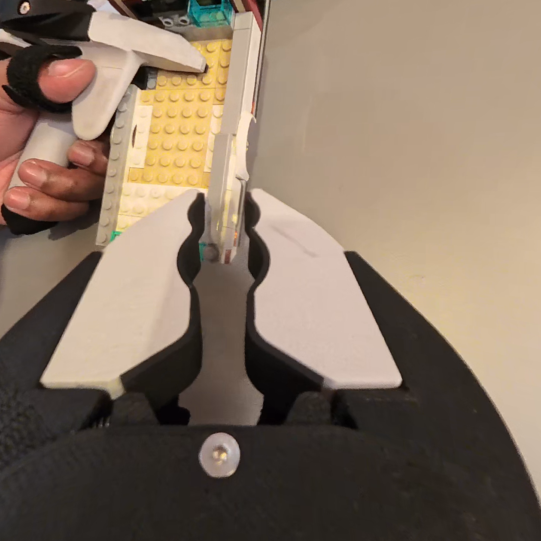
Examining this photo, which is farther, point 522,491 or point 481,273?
point 481,273

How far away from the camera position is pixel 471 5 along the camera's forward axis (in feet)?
0.648

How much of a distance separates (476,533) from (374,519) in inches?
0.48

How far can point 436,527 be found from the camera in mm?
52

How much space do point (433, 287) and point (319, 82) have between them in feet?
0.454

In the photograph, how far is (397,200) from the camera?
7.82 inches

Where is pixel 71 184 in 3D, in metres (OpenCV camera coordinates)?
(-0.117, -0.051, 0.182)

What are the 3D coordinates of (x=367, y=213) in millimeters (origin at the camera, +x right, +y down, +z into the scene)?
(53, -36, 201)

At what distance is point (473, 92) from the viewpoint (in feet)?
0.640

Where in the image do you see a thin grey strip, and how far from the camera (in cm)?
(224, 160), 14.2 cm

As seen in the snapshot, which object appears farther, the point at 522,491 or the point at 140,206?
the point at 140,206

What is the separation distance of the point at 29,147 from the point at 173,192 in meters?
0.108

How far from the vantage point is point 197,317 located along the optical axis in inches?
3.05

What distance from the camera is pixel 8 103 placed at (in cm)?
14.9

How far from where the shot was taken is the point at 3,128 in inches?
6.28

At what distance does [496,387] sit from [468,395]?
0.137m

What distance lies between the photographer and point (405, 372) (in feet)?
0.238
